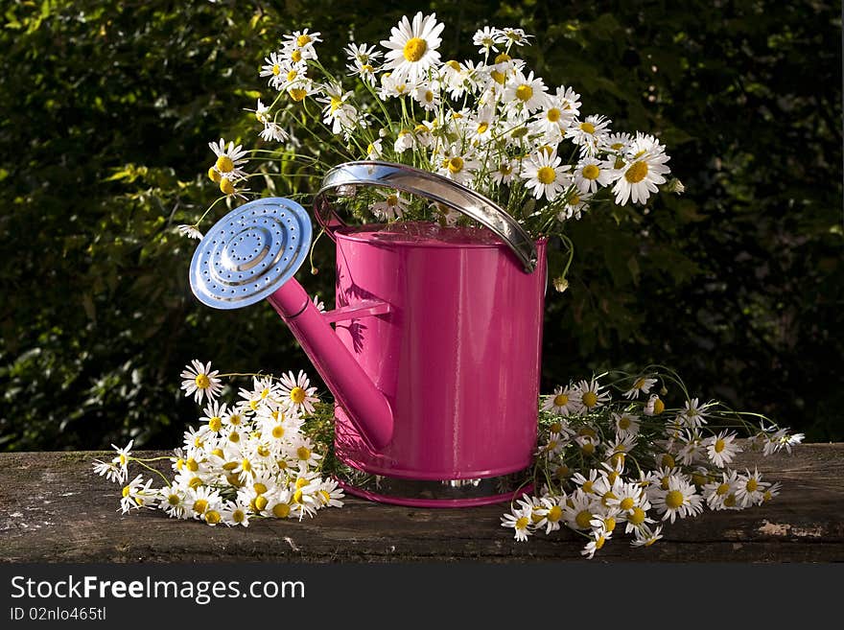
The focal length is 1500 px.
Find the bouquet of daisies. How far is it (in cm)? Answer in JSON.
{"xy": [442, 128], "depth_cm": 107.4}
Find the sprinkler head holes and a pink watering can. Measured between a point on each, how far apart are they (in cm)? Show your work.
Sprinkler head holes: at (250, 253), depth ≈ 101.2 cm
Pink watering can: at (404, 334), depth ≈ 106.0 cm
Difference in the image plane ≈ 11.7 cm
Depth difference = 106.0 − 101.2 = 4.8 cm
Distance = √(difference in the image plane² + depth difference²) = √(11.7² + 4.8²) = 12.6 cm
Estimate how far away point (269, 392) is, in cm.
111.8
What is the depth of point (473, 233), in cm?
107.6
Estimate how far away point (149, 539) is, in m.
1.031
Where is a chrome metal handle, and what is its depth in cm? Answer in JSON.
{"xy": [423, 189], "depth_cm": 101.1}
